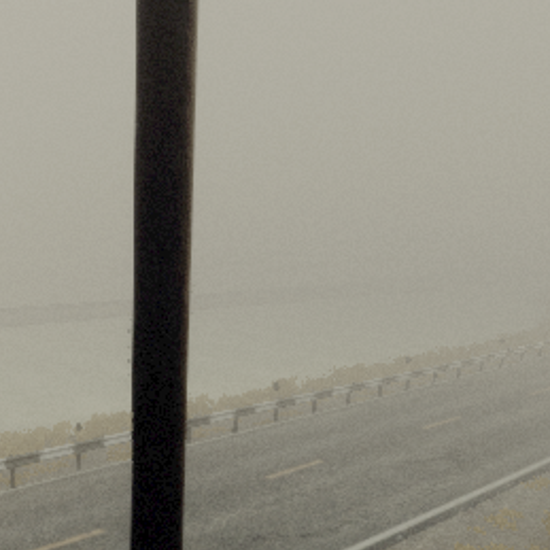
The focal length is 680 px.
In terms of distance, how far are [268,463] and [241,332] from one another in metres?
33.2

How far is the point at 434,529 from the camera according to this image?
1515cm

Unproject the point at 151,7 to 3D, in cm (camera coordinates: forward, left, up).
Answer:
(282, 49, 97)

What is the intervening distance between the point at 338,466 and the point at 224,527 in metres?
5.32

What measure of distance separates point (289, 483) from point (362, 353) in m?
25.8

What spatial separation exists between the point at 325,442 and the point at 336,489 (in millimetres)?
3891

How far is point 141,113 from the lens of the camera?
2.86 m

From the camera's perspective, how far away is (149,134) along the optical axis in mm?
2843

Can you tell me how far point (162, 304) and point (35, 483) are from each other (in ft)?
49.1

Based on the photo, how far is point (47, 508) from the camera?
14058mm

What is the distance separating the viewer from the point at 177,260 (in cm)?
289

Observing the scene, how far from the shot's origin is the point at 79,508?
46.5 feet
